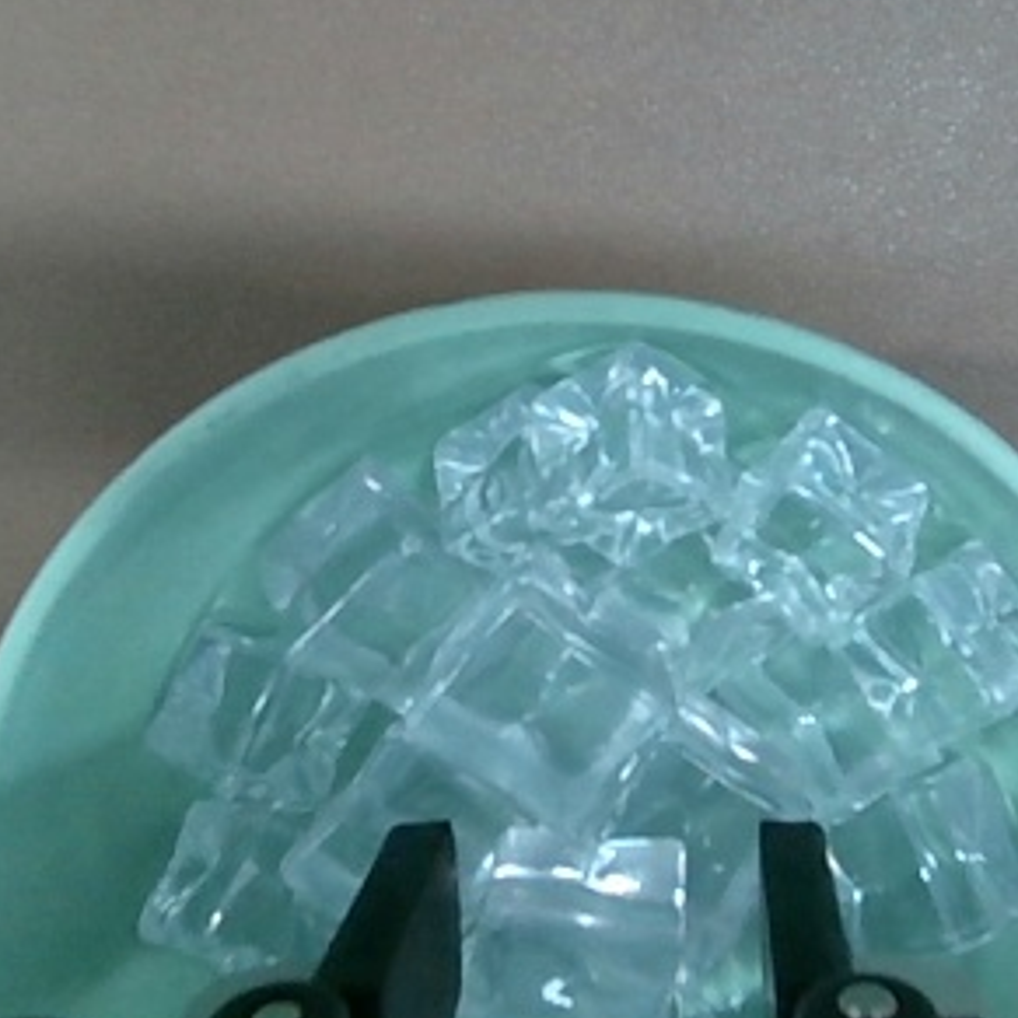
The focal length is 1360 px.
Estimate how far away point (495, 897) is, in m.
0.153
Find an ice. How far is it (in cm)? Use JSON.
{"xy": [932, 855], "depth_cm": 15.8}
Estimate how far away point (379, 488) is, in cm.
15.7
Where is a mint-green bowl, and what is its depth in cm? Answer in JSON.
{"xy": [61, 827], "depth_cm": 15.7}
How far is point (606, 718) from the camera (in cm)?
15.7
